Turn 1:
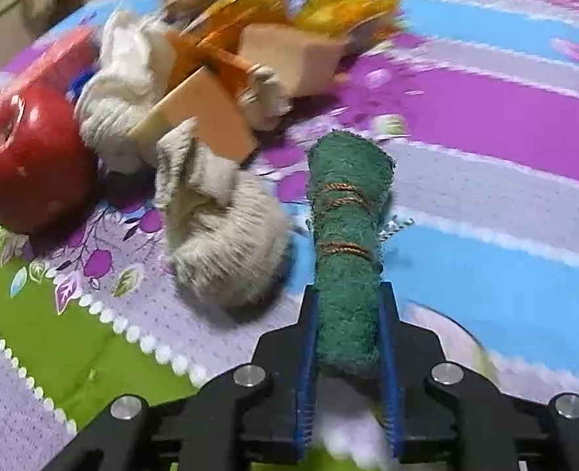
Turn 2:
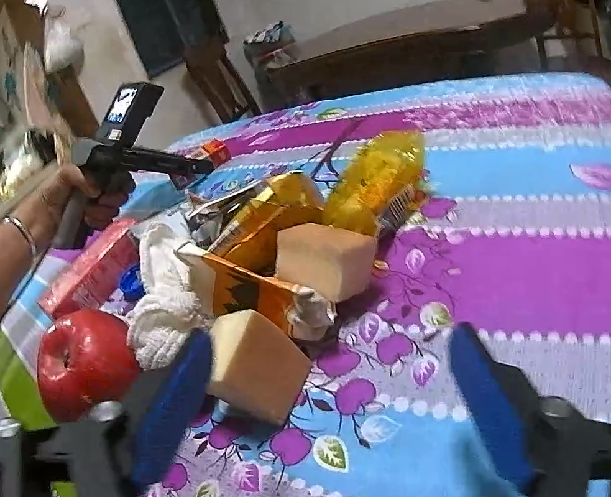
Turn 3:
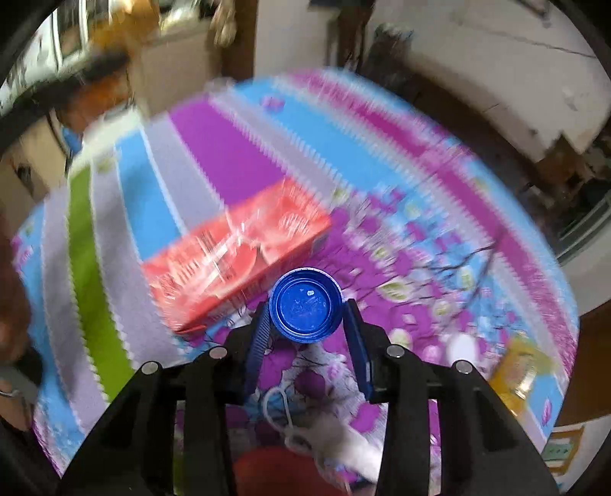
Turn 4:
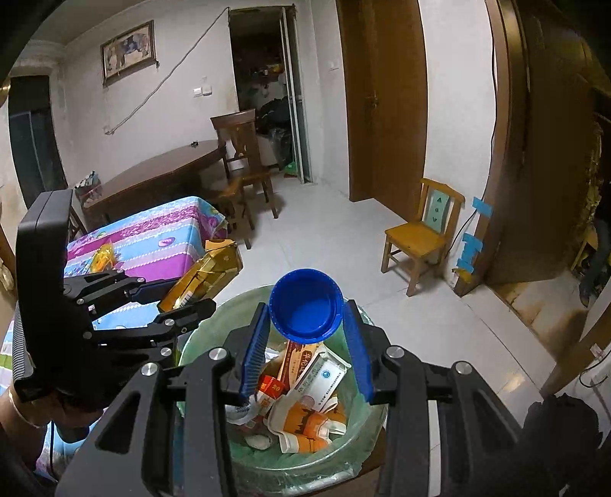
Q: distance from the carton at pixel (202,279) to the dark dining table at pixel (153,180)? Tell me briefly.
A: Roughly 1128 mm.
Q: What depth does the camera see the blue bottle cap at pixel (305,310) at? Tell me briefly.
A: Around 128 mm.
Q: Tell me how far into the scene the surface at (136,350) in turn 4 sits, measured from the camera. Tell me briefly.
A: It's roughly 97 mm from the lens.
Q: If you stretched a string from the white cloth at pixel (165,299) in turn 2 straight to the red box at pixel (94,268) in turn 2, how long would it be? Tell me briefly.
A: Close to 177 mm.
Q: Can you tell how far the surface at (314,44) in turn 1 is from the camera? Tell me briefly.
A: Maybe 182 mm.
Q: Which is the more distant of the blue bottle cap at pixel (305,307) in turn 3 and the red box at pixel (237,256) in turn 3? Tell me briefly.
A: That's the red box.
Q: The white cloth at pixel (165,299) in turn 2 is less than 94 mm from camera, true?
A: Nope.
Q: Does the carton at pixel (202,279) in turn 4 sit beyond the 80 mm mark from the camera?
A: Yep.
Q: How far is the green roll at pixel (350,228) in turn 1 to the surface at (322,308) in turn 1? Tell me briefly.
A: Straight line: 26 mm.
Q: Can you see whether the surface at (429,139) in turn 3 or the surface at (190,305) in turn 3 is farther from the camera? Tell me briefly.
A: I think the surface at (429,139) in turn 3.
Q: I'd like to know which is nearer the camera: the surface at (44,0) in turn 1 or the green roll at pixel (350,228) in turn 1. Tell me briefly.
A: I'd say the green roll at pixel (350,228) in turn 1.
